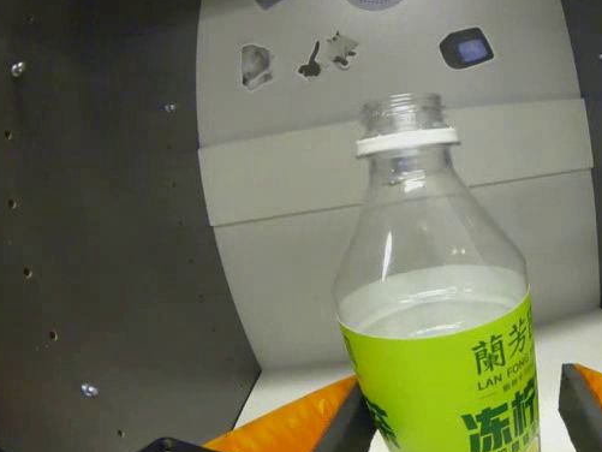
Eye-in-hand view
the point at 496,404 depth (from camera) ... 9.0 centimetres
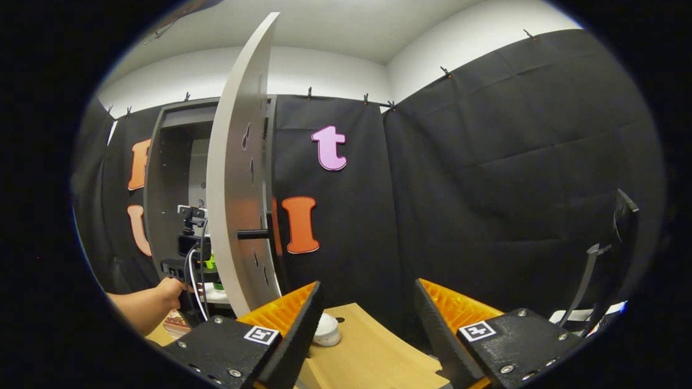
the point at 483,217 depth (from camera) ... 73.6 centimetres
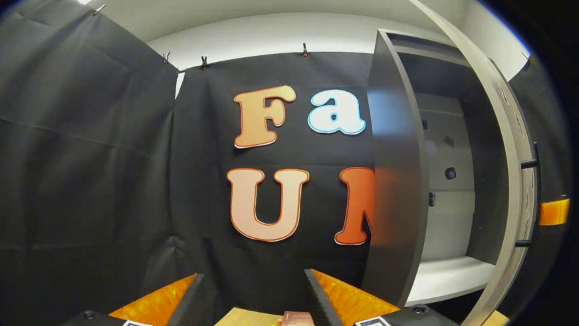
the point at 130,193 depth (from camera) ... 59.9 centimetres
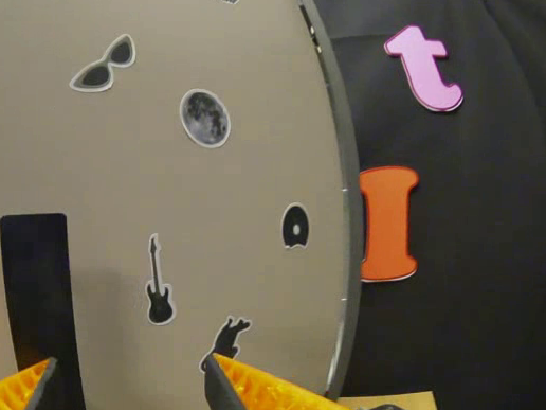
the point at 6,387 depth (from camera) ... 7.8 centimetres
